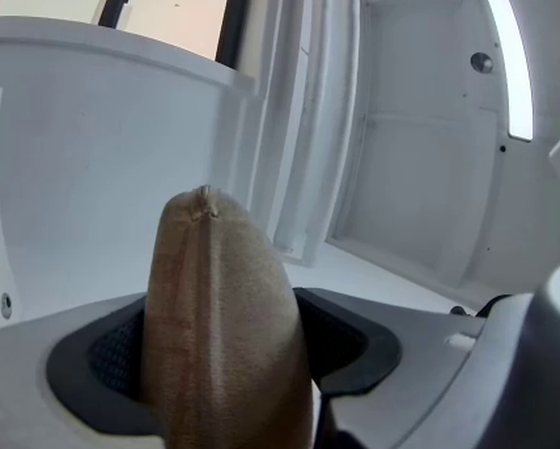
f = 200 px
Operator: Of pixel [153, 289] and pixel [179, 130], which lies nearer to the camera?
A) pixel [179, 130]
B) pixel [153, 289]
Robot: B) pixel [153, 289]
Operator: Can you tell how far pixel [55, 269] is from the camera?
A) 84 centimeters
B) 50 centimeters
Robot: B) 50 centimeters
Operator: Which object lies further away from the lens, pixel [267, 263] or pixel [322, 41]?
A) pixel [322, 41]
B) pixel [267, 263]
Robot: A) pixel [322, 41]
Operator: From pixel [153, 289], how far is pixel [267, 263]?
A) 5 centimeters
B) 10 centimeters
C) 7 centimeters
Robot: A) 5 centimeters
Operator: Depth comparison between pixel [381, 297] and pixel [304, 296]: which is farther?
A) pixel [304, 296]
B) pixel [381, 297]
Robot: B) pixel [381, 297]
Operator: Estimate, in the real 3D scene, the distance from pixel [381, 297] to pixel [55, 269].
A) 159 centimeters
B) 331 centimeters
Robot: A) 159 centimeters
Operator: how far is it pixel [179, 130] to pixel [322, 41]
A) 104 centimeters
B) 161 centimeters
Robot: A) 104 centimeters
